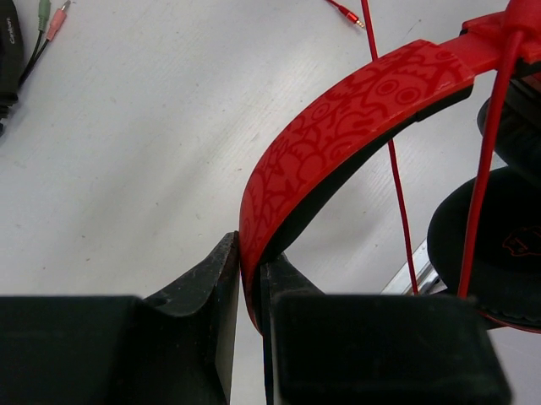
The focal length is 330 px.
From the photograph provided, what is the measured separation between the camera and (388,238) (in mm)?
356

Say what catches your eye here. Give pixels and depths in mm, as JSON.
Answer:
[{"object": "black-padded earcup", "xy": [490, 245], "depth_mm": 170}, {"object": "patterned red headband", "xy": [338, 136], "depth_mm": 91}]

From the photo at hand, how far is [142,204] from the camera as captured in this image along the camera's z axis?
35.1 centimetres

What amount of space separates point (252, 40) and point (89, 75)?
17.6 cm

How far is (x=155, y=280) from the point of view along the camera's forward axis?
0.35 meters

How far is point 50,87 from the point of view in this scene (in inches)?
13.64

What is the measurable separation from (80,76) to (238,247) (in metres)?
0.33

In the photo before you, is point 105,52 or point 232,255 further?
point 105,52

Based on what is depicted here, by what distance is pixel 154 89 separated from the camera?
34.8cm

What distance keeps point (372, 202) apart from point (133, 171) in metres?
0.26

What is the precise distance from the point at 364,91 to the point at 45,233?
37.2 cm

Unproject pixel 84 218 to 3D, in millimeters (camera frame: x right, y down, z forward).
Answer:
(-190, 13, 350)

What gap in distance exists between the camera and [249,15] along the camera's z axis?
348 millimetres

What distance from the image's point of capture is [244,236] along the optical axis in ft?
0.38

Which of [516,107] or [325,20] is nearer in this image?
[516,107]

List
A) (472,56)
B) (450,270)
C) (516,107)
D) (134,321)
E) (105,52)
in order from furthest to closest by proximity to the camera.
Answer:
(105,52) > (450,270) > (516,107) > (472,56) > (134,321)

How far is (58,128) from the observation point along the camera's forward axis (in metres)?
0.35

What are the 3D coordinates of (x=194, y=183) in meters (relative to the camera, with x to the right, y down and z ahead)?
(-0.073, -0.023, 0.351)
